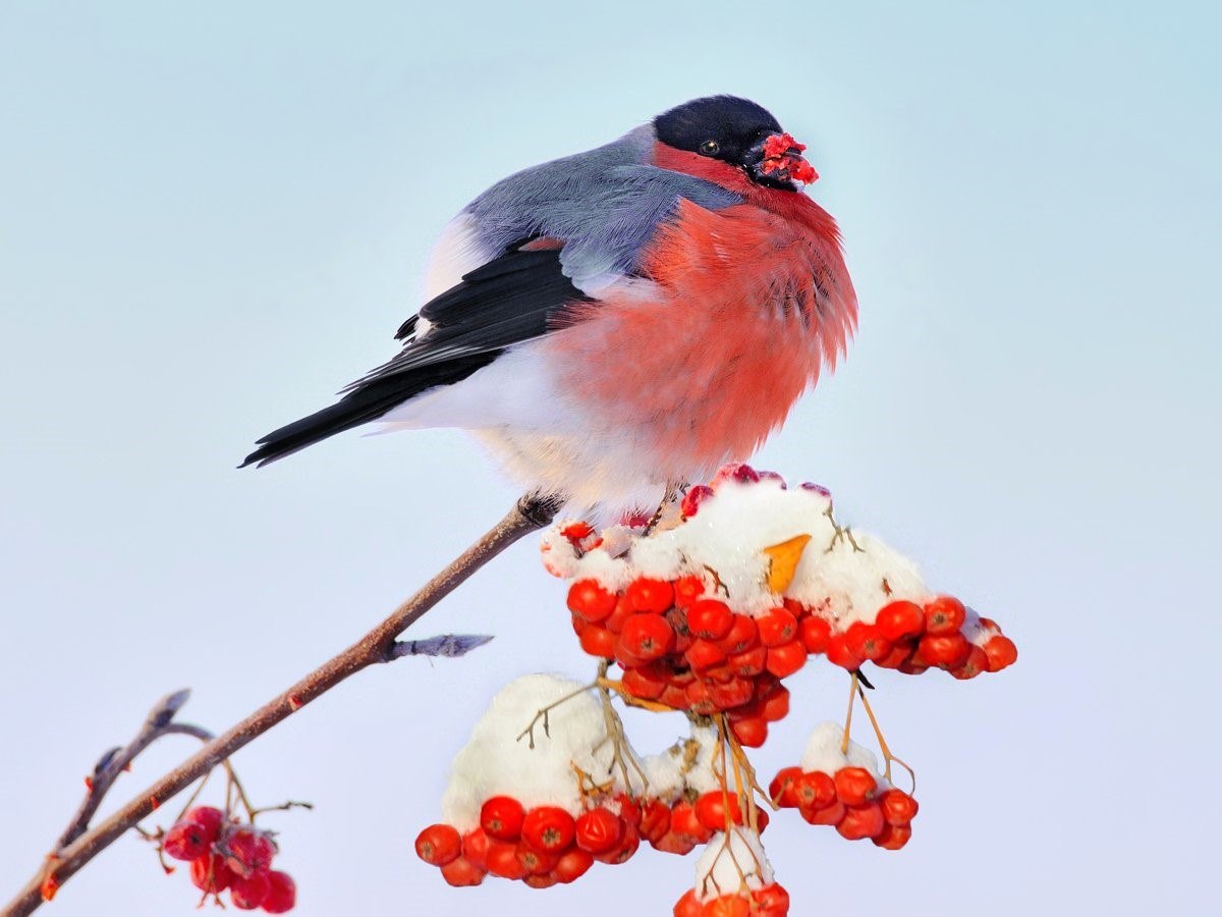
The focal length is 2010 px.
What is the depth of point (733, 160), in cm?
45.9
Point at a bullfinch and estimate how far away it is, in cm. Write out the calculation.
Pixel: (619, 316)
Opposite edges: (243, 463), (830, 218)
Span in the image = √((830 - 243)² + (463 - 218)²) = 636 px
Physical span ≈ 13.5 cm
Distance = focal length · physical span / span in the image = 2010 · 13.5 / 636 = 42.7 cm
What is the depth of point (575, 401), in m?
0.420
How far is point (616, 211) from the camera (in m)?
0.431
